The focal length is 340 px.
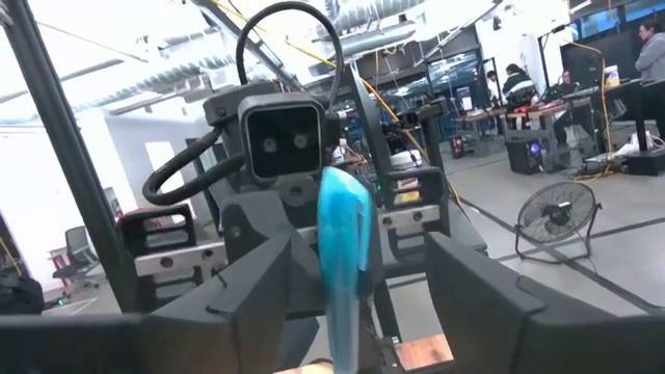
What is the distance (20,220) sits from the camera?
4.55 m

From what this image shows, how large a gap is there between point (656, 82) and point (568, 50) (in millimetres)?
1096

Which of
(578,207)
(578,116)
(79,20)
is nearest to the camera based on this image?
(578,207)

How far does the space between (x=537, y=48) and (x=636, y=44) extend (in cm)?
151.3

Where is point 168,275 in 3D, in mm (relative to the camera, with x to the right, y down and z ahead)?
(-85, 46, 177)

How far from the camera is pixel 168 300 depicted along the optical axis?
179mm

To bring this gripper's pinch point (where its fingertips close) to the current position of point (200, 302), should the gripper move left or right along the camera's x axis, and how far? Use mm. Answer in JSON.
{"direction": "left", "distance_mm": 34}

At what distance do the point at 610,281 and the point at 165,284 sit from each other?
2.71 meters

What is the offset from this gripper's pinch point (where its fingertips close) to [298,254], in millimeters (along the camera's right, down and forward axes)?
(-22, 6, 17)

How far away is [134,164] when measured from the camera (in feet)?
16.93

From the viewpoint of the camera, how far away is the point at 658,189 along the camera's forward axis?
3.16 meters

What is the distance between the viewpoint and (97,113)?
494.1cm

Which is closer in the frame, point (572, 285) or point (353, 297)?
point (353, 297)

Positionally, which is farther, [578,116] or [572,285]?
[578,116]

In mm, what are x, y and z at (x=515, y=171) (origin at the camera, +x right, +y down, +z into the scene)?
(2783, -250, 4978)

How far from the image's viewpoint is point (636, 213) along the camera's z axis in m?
2.84

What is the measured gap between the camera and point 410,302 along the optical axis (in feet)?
8.18

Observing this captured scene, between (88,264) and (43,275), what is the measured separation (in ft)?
1.77

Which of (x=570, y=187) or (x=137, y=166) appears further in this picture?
(x=137, y=166)

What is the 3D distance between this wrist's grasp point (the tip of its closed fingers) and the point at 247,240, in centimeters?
7.4

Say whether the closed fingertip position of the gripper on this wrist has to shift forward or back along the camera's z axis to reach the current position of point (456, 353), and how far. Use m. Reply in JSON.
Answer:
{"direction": "back", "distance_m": 0.024}

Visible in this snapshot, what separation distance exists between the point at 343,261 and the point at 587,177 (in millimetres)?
4957

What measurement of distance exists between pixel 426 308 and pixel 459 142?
4.39m

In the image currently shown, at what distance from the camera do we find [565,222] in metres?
2.46

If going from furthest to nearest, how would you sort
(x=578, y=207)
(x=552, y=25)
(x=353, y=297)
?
(x=552, y=25)
(x=578, y=207)
(x=353, y=297)

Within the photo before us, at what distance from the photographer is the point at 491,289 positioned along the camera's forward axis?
7.0 centimetres

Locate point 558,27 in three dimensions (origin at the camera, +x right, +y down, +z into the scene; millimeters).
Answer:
(3315, -2331, 4802)
